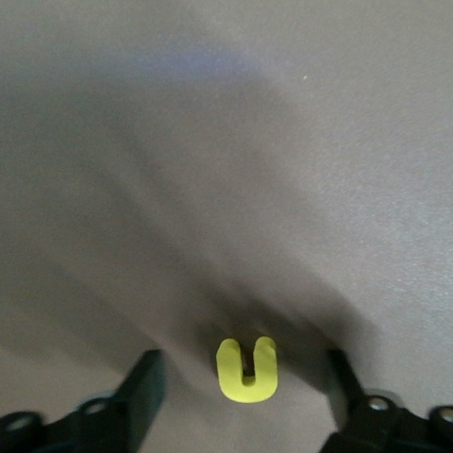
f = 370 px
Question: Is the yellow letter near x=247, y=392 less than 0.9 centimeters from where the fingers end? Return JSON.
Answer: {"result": false}

